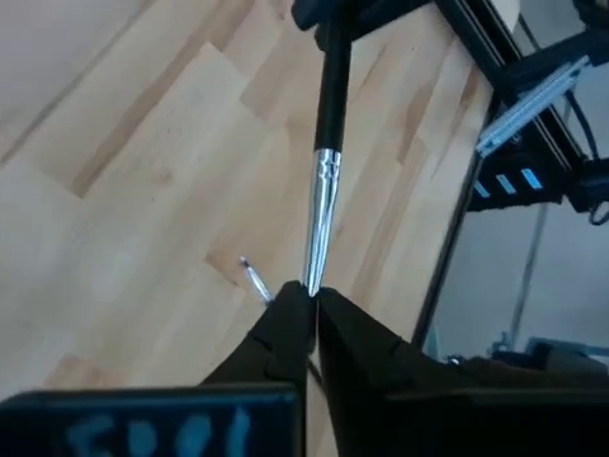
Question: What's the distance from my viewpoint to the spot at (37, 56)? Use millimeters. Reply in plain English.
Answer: That's 237 mm.

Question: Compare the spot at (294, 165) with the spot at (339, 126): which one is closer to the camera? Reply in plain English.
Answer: The spot at (339, 126) is closer.

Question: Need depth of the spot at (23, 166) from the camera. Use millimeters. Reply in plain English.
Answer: About 227 mm.

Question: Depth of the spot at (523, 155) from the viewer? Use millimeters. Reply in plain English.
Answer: It's roughly 655 mm from the lens.

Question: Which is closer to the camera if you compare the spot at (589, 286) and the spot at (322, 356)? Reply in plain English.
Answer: The spot at (322, 356) is closer to the camera.

